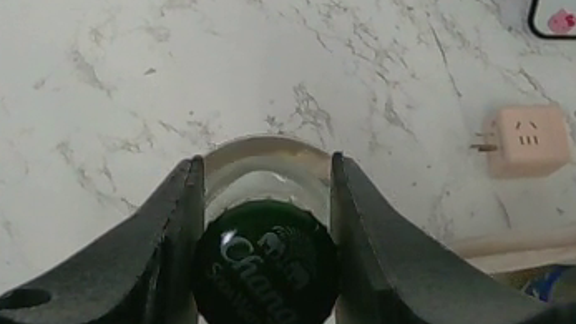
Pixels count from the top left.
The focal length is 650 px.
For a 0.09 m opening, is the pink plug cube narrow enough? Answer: Yes.
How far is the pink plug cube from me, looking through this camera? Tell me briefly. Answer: Roughly 0.577 m.
